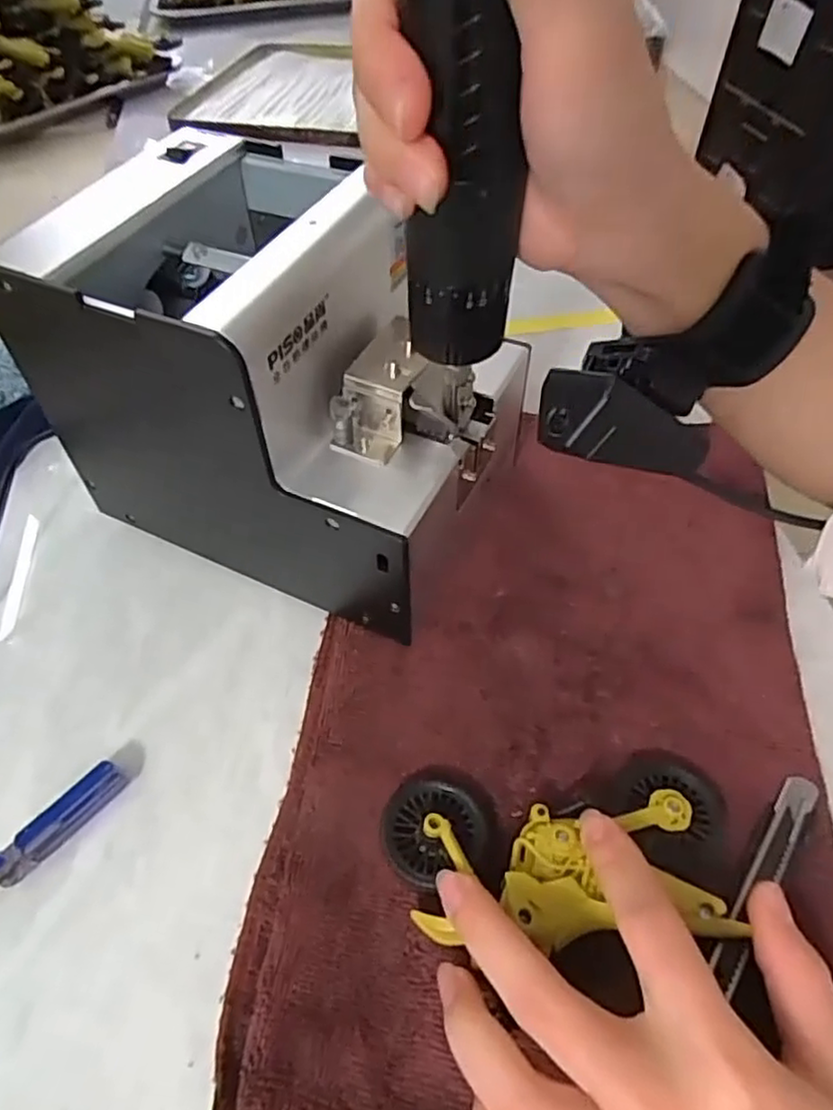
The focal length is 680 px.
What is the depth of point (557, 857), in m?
0.227
